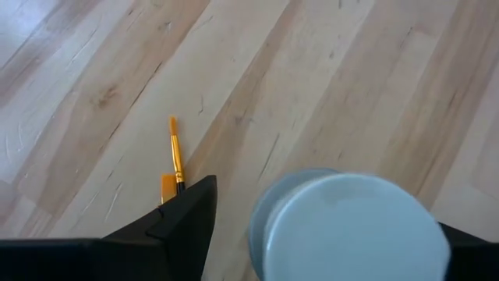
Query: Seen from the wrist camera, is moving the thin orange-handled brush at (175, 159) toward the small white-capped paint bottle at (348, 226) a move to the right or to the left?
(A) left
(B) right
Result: B
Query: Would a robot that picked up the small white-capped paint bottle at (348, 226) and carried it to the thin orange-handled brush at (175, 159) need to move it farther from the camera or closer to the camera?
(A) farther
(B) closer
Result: A
